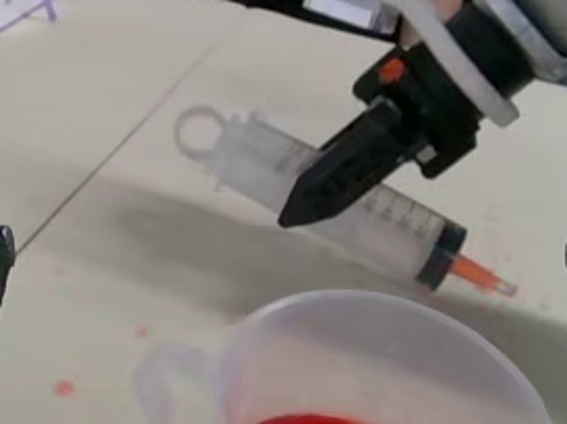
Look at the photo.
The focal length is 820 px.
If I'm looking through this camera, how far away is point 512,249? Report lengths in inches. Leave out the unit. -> 18.2
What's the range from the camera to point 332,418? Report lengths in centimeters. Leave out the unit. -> 26.6
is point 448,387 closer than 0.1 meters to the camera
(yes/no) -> No.
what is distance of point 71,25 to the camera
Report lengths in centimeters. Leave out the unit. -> 61.7
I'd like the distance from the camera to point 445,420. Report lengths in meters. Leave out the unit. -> 0.254
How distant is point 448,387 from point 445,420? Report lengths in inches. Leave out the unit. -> 0.4
